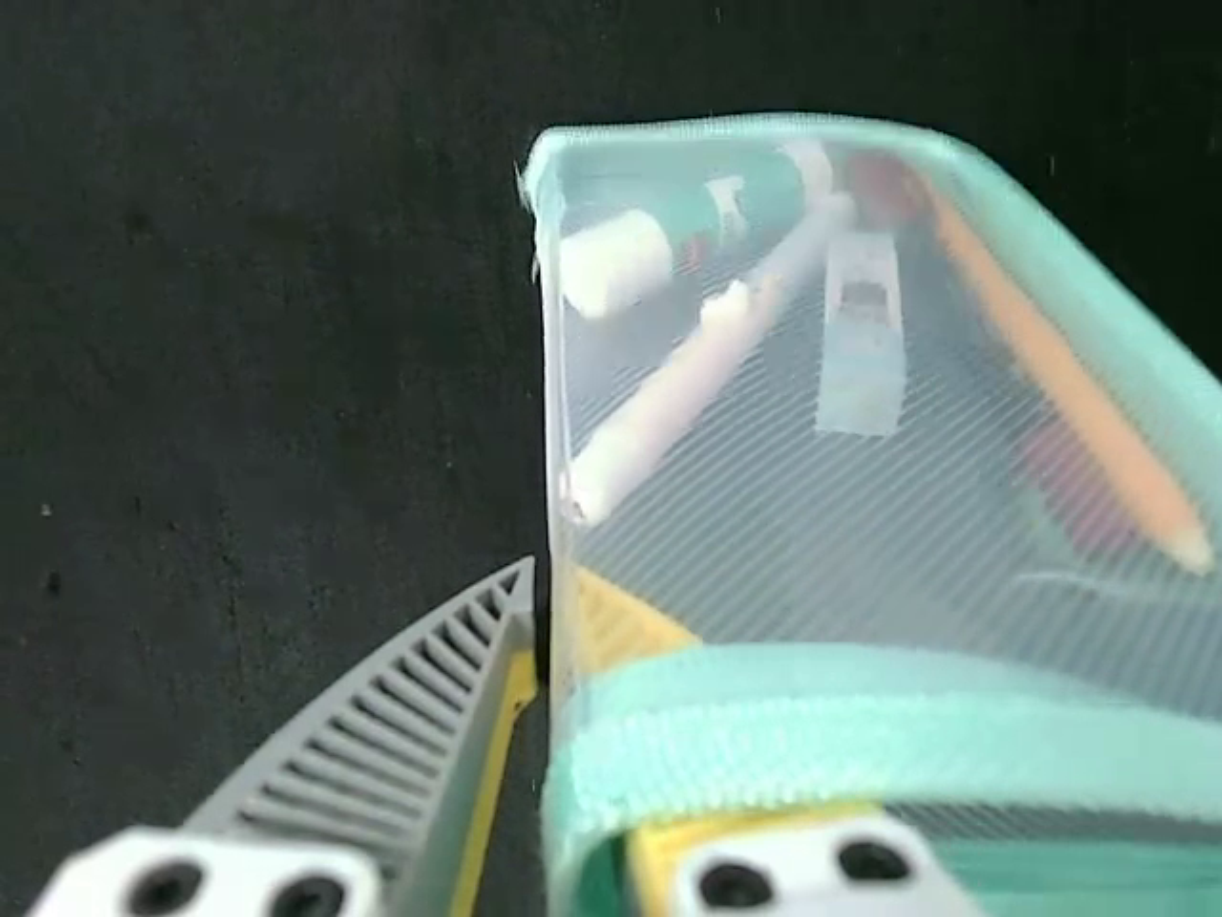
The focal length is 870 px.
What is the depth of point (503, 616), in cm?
11.9
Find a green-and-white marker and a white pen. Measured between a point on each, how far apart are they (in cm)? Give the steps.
Green-and-white marker: at (669, 230), depth ≈ 24.1 cm
White pen: at (688, 373), depth ≈ 23.0 cm
Gap in the image plane ≈ 4.1 cm
Depth gap = 24.1 - 23.0 = 1.1 cm
Distance = √(gap in the image plane² + depth gap²) = √(4.1² + 1.1²) = 4.2 cm
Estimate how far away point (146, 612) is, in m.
0.289
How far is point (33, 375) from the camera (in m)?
0.283
